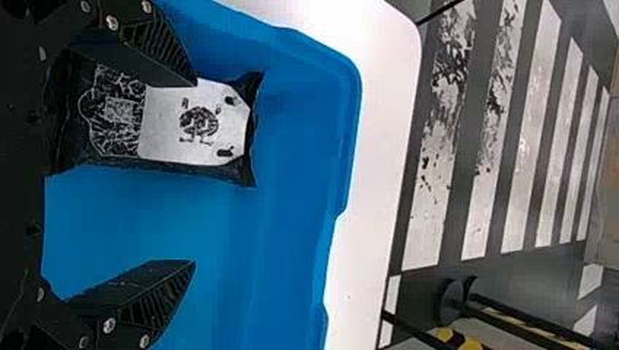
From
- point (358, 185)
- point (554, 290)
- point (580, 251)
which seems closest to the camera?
point (358, 185)

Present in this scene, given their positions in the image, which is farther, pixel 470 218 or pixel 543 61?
pixel 543 61

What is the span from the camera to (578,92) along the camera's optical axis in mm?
3690

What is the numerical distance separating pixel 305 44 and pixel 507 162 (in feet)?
9.437

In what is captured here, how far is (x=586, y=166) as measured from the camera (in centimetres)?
434.5

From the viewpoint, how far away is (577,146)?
3.925 metres

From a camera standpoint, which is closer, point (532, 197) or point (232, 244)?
point (232, 244)

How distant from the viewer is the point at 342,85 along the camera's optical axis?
24.2 cm

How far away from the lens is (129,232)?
0.741 ft

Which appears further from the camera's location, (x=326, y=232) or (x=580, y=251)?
(x=580, y=251)

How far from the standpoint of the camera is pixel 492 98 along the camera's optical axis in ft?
7.477

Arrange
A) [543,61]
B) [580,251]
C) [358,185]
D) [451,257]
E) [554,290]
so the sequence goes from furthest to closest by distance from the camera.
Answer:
1. [580,251]
2. [554,290]
3. [543,61]
4. [451,257]
5. [358,185]

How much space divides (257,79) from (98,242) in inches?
6.24

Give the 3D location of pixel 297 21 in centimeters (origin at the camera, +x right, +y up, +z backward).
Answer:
(-1.2, 14.4, -29.6)

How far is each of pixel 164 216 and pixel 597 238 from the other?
695.8 centimetres

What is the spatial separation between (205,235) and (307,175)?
99 millimetres

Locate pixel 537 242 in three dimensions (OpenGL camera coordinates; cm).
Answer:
(245.3, -74.4, -336.5)

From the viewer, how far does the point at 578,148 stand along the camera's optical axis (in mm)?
4000

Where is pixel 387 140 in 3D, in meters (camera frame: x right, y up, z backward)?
(0.097, 0.041, -0.393)

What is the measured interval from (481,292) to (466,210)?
0.796 m

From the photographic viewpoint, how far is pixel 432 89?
1784mm

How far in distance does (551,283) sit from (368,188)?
4.751m

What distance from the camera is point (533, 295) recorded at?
137.67 inches
